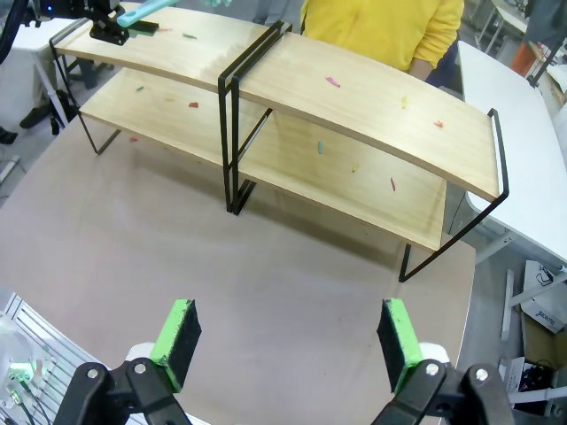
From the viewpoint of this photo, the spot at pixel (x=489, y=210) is 0.39 m away.
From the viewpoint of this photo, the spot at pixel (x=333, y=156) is 0.61 m away.
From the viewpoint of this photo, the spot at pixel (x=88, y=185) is 0.69 m away.
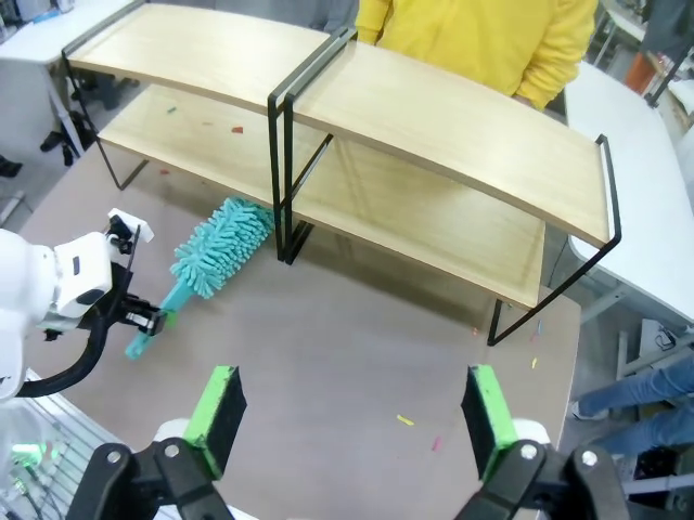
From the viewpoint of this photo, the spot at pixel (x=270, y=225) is 0.65 m away.
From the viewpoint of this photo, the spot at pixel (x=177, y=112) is 0.64 m away.
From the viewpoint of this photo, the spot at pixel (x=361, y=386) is 0.61 m away.
